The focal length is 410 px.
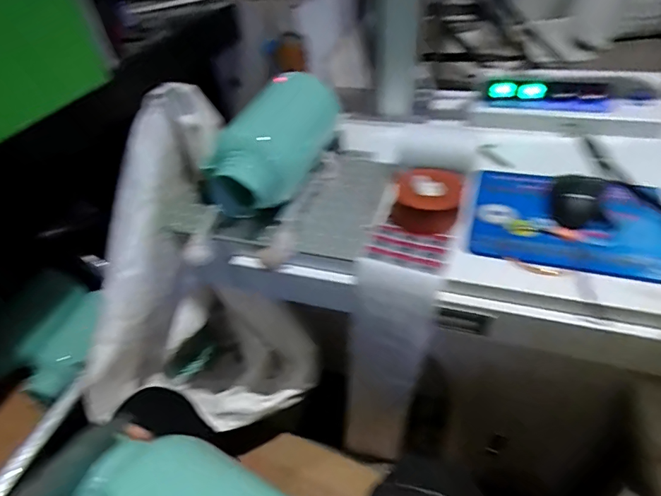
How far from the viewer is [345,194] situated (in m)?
0.654

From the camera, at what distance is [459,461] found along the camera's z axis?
0.795 meters

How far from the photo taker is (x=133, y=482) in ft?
0.987

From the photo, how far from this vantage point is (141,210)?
88.4cm

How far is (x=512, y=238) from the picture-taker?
1.820 ft

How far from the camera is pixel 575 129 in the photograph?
0.743 m

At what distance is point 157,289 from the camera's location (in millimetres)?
871

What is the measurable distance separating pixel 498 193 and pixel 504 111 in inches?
10.08

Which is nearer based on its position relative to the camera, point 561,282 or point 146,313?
point 561,282

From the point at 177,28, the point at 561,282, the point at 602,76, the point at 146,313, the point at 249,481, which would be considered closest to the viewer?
the point at 249,481

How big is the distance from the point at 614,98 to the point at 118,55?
104.2cm

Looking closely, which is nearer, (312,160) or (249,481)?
(249,481)

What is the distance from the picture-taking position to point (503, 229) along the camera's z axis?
0.569 m

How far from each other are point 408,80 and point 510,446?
0.723m

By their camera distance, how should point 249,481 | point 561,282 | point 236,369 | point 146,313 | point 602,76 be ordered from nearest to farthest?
1. point 249,481
2. point 561,282
3. point 602,76
4. point 146,313
5. point 236,369

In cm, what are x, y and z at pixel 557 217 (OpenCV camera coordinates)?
(32.1, -4.2, 58.3)

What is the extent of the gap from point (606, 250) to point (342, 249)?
33.9 cm

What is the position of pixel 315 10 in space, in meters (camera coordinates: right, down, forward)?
(-0.052, -0.816, 1.422)

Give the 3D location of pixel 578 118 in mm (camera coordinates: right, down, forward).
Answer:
(446, -233, 742)

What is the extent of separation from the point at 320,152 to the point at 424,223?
0.201 metres

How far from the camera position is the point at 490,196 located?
0.622m

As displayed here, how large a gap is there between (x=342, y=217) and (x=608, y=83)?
55.1 cm

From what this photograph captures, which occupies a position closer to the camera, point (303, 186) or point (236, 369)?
point (303, 186)
